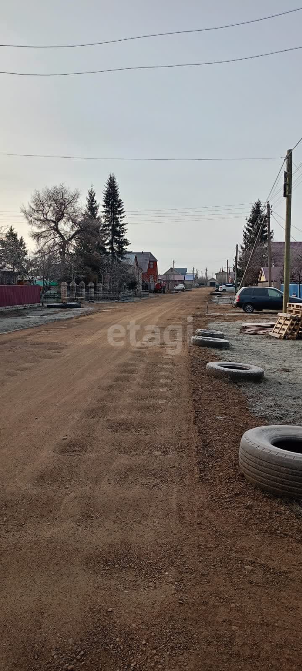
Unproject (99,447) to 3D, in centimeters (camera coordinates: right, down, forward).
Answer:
(-58, 127, 457)

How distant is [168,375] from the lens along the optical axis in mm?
8047

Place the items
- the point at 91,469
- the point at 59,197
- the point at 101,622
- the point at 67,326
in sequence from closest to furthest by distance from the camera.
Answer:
the point at 101,622 → the point at 91,469 → the point at 67,326 → the point at 59,197

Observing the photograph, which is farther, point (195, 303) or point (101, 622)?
point (195, 303)

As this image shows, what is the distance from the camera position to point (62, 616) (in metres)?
2.28

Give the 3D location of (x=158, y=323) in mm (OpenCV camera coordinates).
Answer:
(346, -529, 18438)

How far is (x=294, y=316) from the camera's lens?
13898 millimetres

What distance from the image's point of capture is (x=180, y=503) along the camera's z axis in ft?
11.3

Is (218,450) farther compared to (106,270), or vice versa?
(106,270)

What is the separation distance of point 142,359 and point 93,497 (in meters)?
6.29

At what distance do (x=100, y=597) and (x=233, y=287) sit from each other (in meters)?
76.0

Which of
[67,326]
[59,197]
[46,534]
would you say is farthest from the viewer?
[59,197]

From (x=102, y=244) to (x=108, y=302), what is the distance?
14.4 meters

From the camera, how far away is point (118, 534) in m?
3.00

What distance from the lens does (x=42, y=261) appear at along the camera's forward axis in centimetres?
4612

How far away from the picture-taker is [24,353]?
34.8 feet

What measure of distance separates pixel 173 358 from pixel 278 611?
7.69 meters

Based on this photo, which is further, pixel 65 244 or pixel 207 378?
pixel 65 244

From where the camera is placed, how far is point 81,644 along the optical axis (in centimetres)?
210

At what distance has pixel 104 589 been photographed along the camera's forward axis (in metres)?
2.47

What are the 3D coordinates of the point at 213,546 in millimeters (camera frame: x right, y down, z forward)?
(443, 1508, 2873)

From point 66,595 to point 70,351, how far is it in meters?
8.70

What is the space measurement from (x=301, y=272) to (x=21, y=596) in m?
43.2
